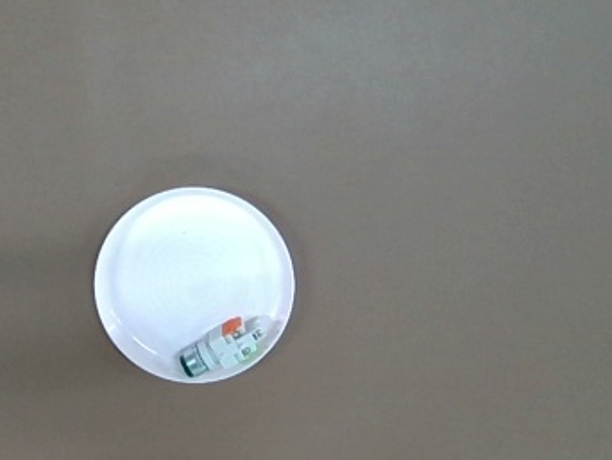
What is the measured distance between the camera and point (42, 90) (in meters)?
0.607

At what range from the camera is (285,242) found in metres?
0.655

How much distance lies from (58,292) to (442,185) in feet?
1.230

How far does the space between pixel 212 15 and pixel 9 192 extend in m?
0.247

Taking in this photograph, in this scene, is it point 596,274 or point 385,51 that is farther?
point 596,274

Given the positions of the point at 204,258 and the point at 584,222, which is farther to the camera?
the point at 584,222

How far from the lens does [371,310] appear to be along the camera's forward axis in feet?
2.211

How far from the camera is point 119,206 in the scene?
2.068 feet

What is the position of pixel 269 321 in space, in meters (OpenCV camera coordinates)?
(-0.036, 0.086, 0.653)

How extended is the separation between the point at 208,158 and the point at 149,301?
14.6cm

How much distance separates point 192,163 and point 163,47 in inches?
4.24

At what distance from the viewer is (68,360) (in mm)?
644

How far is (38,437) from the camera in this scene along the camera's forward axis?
0.650 meters

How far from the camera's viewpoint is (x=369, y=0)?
63.3 centimetres

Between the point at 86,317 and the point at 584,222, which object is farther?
the point at 584,222

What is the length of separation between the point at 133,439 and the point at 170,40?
0.383 meters

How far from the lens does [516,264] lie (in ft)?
2.246

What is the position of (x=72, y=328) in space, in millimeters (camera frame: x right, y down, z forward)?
(-224, 95, 640)

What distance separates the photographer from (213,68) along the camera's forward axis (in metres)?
0.624

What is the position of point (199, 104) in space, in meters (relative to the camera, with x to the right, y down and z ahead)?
(-0.098, -0.114, 0.627)

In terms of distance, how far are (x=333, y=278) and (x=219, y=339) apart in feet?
0.401
